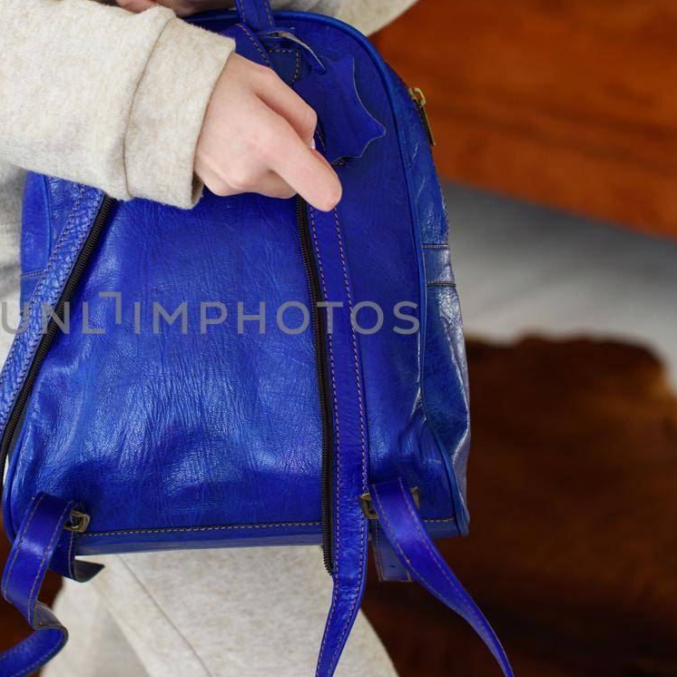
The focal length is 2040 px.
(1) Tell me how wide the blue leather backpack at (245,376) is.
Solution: 26.1 centimetres
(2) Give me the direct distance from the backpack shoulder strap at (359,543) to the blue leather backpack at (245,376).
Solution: 11.5 centimetres
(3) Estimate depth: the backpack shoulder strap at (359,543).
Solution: 115.3 centimetres
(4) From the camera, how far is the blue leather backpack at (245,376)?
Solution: 116.5 centimetres
